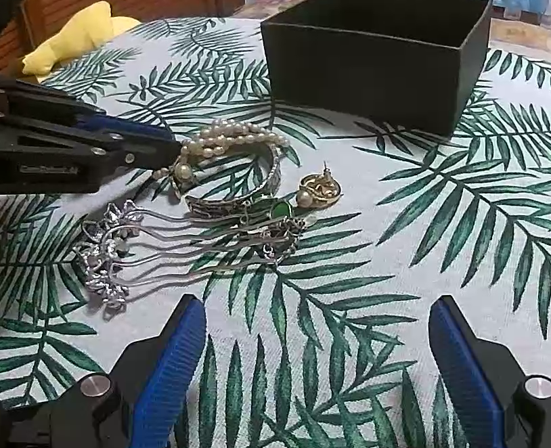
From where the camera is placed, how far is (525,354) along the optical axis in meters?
0.129

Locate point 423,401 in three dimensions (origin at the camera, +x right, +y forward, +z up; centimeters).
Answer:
(4.9, 12.6, -6.1)

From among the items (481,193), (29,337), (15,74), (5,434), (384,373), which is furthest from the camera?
(15,74)

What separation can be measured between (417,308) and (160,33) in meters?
0.437

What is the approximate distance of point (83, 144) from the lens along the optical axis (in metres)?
0.169

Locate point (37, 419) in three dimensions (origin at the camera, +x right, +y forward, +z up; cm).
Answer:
(-5.0, 7.0, -4.1)

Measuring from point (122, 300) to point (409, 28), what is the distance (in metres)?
0.293

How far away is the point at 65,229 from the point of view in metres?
0.215

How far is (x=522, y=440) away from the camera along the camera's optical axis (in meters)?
0.060

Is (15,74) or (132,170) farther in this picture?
(15,74)

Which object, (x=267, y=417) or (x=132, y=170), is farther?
(x=132, y=170)

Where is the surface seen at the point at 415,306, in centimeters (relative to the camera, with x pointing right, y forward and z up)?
(5.4, 15.4, -3.3)

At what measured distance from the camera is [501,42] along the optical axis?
40.51 inches

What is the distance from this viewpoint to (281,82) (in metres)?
0.270

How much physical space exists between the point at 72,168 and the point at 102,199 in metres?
0.078

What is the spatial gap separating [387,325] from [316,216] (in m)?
0.066

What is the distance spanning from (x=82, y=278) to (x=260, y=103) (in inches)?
6.61

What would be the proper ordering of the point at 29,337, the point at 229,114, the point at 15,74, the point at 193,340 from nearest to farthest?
1. the point at 193,340
2. the point at 29,337
3. the point at 229,114
4. the point at 15,74

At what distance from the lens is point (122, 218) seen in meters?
0.213

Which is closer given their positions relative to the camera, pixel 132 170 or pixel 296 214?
pixel 296 214

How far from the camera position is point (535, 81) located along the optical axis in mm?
268

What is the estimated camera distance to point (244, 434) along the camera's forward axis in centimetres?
12.8

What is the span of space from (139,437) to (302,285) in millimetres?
108
